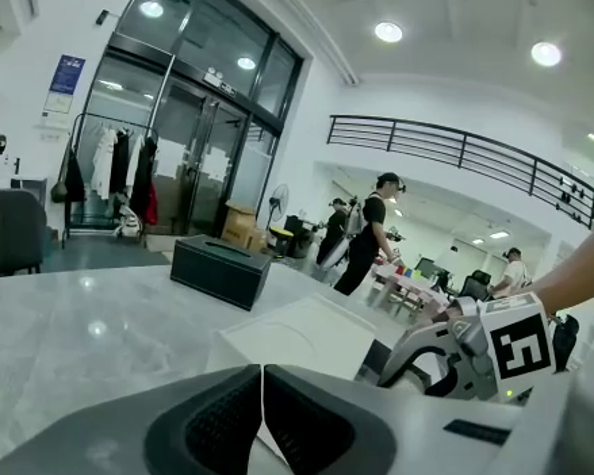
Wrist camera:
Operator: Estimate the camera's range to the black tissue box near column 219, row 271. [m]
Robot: 0.382 m
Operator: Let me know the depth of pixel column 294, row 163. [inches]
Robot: 177.3 in
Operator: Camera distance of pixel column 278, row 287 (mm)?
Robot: 577 mm
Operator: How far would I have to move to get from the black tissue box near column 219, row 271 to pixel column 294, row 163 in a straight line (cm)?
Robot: 446.4 cm
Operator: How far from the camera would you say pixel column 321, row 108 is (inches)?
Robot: 183.6 in
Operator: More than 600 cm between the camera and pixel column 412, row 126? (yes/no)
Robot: No
